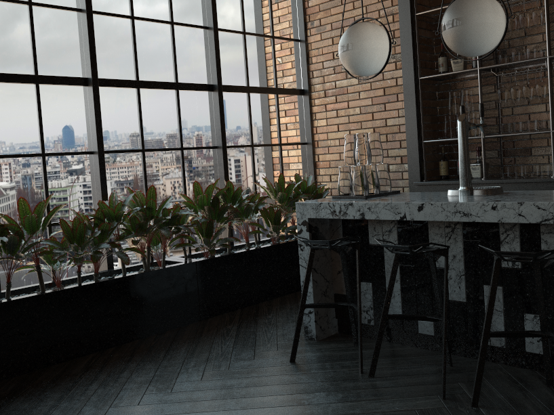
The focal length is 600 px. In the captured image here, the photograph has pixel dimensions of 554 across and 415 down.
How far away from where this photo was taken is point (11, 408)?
3.12m

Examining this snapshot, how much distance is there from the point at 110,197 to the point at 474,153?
323cm

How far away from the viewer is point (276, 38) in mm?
5967

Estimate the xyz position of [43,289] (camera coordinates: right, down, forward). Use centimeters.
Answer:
(-149, 52, 385)

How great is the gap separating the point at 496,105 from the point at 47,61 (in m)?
3.74

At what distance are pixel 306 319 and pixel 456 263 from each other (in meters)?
1.07

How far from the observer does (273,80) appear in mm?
5957

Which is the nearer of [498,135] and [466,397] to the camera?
[466,397]

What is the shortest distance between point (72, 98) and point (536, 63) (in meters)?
3.74

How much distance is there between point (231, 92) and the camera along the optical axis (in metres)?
5.56

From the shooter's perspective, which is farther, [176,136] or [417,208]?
[176,136]

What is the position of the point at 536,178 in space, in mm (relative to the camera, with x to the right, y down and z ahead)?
(2018, -227, 4672)

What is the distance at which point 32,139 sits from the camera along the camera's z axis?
4241 mm

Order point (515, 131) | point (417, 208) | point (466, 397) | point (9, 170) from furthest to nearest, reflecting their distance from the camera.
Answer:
point (515, 131), point (9, 170), point (417, 208), point (466, 397)

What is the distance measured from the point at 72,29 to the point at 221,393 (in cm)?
292

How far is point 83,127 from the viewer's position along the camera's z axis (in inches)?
178

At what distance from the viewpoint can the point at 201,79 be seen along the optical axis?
5.31 meters

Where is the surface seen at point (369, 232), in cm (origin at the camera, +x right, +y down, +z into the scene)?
(58, 16, 375)

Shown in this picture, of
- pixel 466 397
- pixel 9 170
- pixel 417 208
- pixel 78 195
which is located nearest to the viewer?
pixel 466 397

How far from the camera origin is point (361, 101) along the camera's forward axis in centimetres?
579

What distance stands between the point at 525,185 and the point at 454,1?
1985 millimetres

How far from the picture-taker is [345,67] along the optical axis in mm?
3804

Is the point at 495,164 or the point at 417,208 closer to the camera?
the point at 417,208
